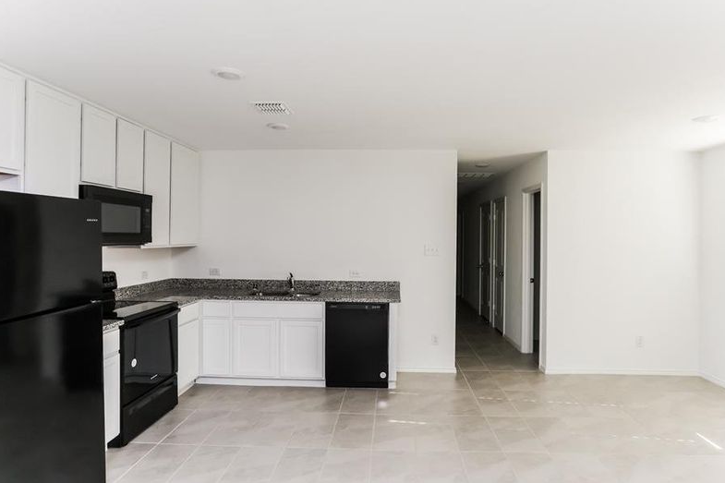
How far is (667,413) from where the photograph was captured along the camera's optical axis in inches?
138

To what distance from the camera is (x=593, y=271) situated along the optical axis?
177 inches

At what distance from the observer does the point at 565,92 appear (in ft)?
8.77

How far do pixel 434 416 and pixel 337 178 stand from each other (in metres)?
2.59

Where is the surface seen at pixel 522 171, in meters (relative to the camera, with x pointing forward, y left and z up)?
(5.40, -2.07, 0.91)

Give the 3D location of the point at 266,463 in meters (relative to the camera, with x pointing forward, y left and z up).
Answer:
(2.82, 0.61, -1.42)

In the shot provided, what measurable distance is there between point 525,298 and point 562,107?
294 centimetres

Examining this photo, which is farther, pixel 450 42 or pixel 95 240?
pixel 95 240

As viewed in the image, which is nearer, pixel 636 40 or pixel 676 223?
pixel 636 40

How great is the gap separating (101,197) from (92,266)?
92 cm

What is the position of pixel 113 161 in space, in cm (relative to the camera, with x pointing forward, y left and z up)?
(336, 191, 62)

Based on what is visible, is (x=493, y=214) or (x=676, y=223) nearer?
(x=676, y=223)

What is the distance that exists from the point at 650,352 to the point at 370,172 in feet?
11.8

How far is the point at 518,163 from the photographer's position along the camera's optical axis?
17.4 ft

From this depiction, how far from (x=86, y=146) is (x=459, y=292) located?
8359mm

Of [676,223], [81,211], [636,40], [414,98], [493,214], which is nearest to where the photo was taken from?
[636,40]

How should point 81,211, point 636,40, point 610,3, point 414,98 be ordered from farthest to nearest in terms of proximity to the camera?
point 414,98 → point 81,211 → point 636,40 → point 610,3

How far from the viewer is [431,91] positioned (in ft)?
8.88

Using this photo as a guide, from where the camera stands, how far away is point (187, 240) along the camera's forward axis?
463 cm

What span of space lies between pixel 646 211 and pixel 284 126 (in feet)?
12.6

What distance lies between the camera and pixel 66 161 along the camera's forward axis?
9.43 feet

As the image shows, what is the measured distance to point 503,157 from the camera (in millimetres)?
4904

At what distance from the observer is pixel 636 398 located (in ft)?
12.6
